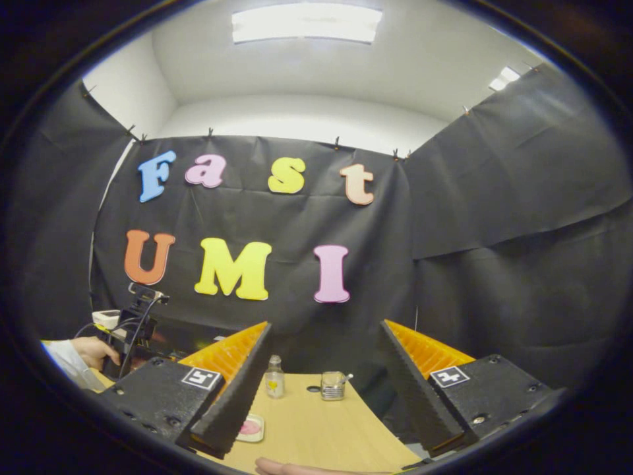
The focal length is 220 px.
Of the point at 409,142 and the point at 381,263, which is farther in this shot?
the point at 409,142

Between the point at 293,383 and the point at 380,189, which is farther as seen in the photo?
the point at 380,189

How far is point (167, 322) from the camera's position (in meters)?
0.703

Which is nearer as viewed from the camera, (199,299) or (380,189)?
(199,299)

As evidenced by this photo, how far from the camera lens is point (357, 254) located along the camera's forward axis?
3.237 ft

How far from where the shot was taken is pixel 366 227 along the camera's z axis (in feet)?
3.365

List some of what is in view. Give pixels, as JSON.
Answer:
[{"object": "small tray", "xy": [251, 427]}]

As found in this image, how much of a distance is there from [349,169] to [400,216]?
0.417m

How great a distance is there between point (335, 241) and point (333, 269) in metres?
0.152

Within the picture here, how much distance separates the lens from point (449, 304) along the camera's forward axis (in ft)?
2.431

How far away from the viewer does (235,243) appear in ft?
3.030

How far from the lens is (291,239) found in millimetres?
979

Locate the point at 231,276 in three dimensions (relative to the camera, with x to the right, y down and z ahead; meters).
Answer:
(-0.379, 0.197, 0.875)

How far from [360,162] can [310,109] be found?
2.499 feet

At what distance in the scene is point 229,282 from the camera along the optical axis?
86.5 cm

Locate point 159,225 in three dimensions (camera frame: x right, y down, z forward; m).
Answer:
(-0.765, -0.073, 0.815)

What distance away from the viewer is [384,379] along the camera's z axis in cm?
80.5

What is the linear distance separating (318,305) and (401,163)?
3.602 ft
